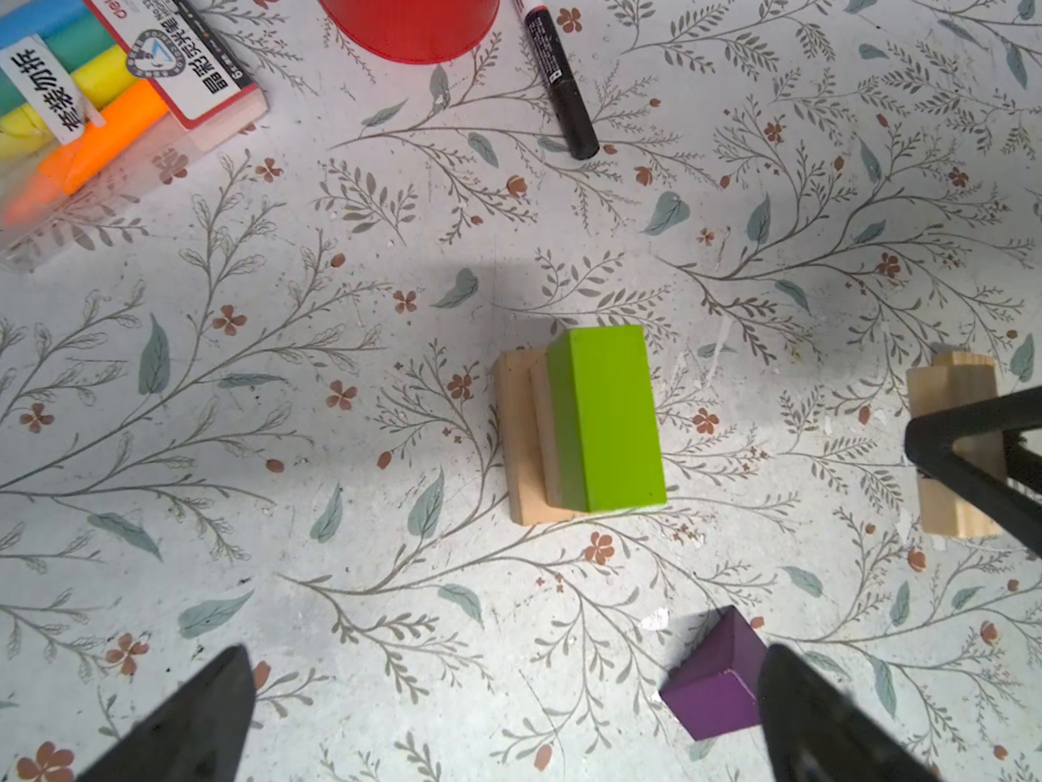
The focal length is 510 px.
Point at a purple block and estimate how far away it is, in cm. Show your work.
Pixel: (707, 694)
Opposite edges: (686, 729), (763, 644)
Apparent size = sqrt((763 - 686)**2 + (729 - 644)**2) = 115 px
Actual size ~ 5.5 cm
Depth = focal length * actual size / apparent size = 510 * 5.5 / 115 = 24.4 cm
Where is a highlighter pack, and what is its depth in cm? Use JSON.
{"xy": [43, 112], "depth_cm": 22.7}
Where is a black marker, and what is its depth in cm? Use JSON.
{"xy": [571, 112], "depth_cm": 28.5}
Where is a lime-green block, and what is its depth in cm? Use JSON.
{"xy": [611, 465], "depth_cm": 17.5}
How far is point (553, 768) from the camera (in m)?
0.238
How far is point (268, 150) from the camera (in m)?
0.262
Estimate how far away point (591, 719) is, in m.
0.245
